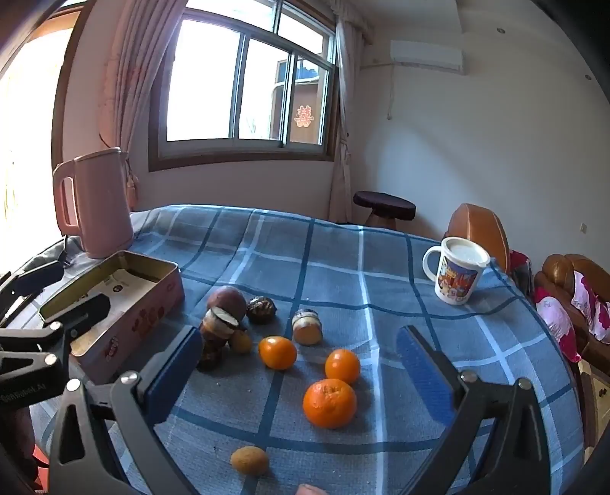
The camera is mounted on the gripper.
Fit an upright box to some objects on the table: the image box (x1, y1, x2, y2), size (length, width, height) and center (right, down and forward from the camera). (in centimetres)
1. orange tangerine: [303, 378, 357, 429]; [4.3, 3.8, 3.3]; [2.1, 13.7, 16.4] cm
2. small brown potato: [229, 330, 253, 354]; [2.3, 1.7, 2.2]; [-6.9, 10.4, 22.9] cm

